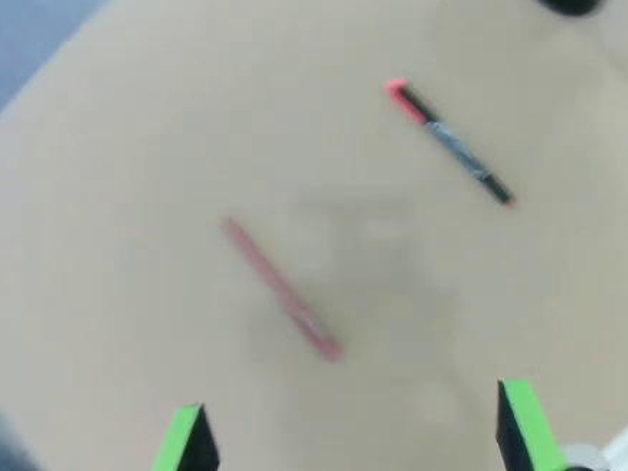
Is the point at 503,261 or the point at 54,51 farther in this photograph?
the point at 54,51

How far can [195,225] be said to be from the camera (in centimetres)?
43.1

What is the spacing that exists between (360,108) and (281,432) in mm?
277

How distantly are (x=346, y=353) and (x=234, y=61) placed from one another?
0.864 ft

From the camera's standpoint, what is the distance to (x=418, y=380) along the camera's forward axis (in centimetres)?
40.6

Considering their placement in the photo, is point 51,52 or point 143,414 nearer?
point 143,414

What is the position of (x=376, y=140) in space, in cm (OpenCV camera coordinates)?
(5.0, -7.7, 41.5)

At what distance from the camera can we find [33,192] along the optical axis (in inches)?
17.74

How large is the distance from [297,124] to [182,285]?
6.49 inches

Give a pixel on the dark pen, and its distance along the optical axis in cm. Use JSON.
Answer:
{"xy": [450, 143], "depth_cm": 40.2}

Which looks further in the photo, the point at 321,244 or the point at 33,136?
the point at 33,136

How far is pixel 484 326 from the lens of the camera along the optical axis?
401 millimetres

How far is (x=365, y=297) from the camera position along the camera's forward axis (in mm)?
413

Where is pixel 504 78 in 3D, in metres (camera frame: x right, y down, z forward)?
(0.158, -0.133, 0.404)

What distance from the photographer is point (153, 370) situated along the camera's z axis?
0.432 metres

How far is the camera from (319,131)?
0.421 meters

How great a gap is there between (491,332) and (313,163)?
0.653ft

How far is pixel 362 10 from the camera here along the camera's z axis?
419mm

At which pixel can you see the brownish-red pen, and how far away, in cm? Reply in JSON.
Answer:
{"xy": [283, 288], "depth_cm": 41.8}
